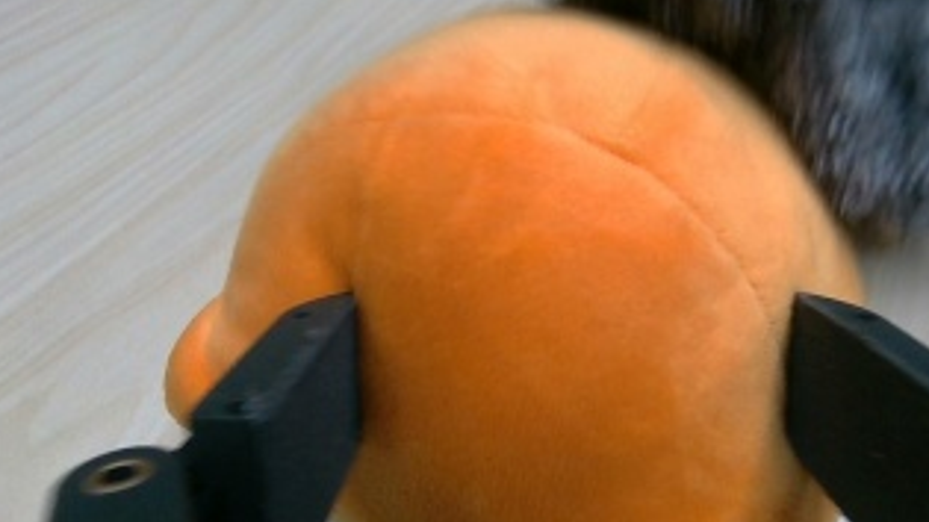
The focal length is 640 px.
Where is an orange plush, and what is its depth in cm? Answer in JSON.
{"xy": [544, 190], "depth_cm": 8.2}
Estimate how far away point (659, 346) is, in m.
0.081
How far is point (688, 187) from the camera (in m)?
0.084
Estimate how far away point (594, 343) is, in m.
0.081
